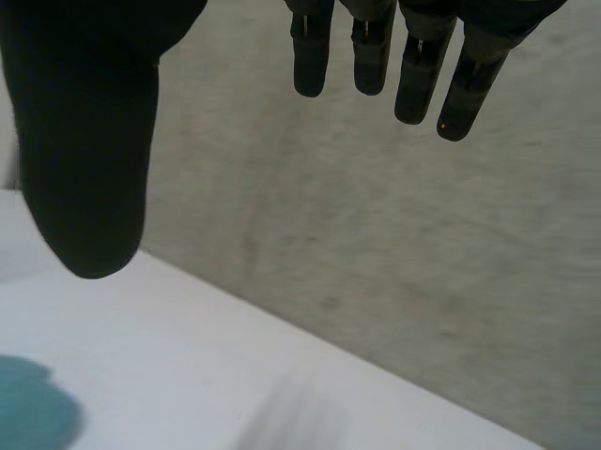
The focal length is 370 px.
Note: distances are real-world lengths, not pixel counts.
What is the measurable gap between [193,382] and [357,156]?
1.424 feet

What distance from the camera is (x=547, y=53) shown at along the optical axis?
1.779ft

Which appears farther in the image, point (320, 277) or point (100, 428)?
point (320, 277)

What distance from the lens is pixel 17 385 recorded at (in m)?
0.408

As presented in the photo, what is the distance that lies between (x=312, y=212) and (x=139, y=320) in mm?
334

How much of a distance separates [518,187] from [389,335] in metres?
0.325

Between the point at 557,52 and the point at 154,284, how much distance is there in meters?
0.747

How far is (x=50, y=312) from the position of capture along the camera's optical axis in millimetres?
510

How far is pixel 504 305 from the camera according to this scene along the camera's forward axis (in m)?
0.600

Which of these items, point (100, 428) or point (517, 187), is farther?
point (517, 187)

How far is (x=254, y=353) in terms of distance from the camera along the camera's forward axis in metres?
0.591

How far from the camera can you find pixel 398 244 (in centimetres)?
63.5

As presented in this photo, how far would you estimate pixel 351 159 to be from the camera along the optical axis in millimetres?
641

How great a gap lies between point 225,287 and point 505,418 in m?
0.546

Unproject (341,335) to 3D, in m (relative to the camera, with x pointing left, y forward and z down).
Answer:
(-0.081, 0.681, 0.209)

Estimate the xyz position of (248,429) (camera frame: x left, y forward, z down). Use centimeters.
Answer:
(6.2, 46.5, 26.3)

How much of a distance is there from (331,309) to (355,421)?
196 mm

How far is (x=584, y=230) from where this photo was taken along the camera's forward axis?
557 millimetres

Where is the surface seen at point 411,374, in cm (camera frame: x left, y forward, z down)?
(-20.3, 65.4, 27.2)

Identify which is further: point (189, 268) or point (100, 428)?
point (189, 268)

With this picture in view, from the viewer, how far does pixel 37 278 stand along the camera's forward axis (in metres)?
0.560
